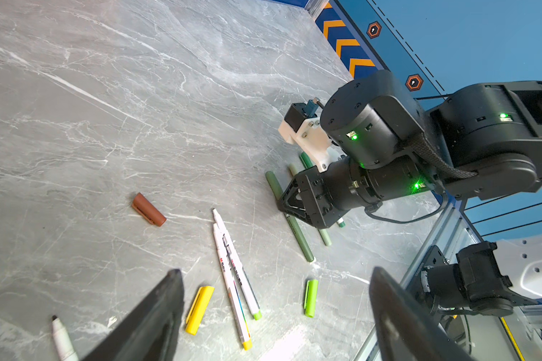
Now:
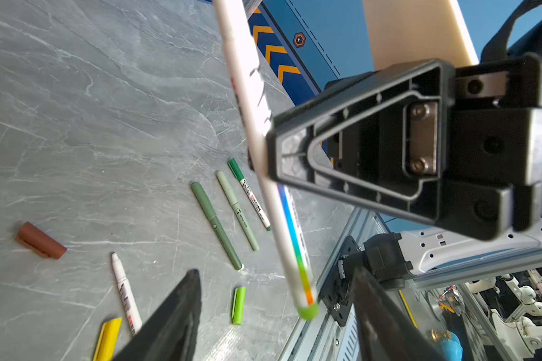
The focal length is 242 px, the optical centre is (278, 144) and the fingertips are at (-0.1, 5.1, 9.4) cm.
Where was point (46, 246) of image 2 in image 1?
[152, 214]
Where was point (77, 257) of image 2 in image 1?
[173, 227]
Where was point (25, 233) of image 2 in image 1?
[138, 201]
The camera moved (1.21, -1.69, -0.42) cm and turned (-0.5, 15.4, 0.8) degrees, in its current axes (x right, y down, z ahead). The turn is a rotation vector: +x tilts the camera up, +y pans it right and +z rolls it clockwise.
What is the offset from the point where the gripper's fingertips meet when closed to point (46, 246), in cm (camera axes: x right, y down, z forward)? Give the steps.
Match in image 1: (152, 214)
Lens distortion: small
Without the rotation = (152, 214) rotated by (0.5, -15.4, -0.8) degrees = (55, 229)
Disparity in y = 229 − 246 = -17 px
Pixels from centre = 229 − 144 = 85 px
Depth = (focal length × move down − pixels from centre × move ahead) / disparity = (242 × (-1.69) − 85 × (-0.42)) / (-17) = (-408.98 − (-35.7)) / (-17) = -373.28 / (-17) = 22.0 cm
Right of the camera ≈ -21.0 cm
Down from the camera ≈ 8.7 cm
From the fingertips = (right, down, depth) − fingertips = (-21.0, 8.7, 22.0) − (-0.1, 5.1, 9.4) = (-20.9, 3.6, 12.6) cm
Would the fingertips close on that exact spot? no
